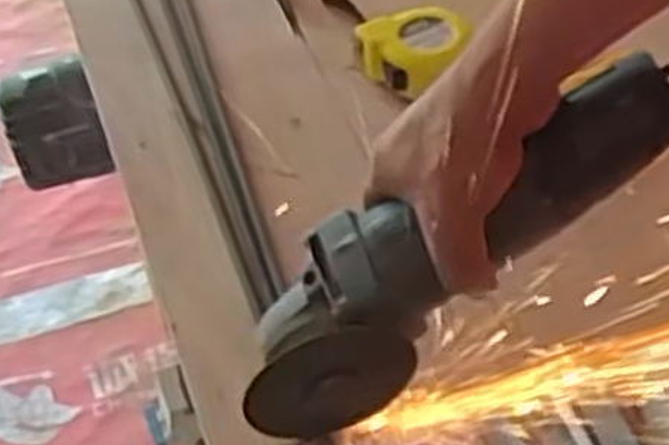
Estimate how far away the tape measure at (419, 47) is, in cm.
81.8
